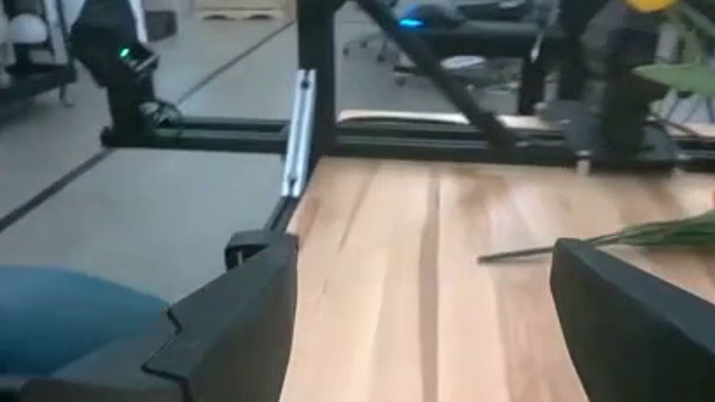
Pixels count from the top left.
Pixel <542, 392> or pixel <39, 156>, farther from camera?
Pixel <39, 156>.

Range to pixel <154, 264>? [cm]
196.2 centimeters.

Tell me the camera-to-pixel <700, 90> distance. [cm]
40.7 centimeters.

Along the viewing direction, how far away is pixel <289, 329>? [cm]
10.0 centimeters.

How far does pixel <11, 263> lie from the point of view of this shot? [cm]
199.4 centimeters.

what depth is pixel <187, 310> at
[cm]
7.7 centimeters.

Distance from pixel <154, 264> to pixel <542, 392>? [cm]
179.8 centimeters.

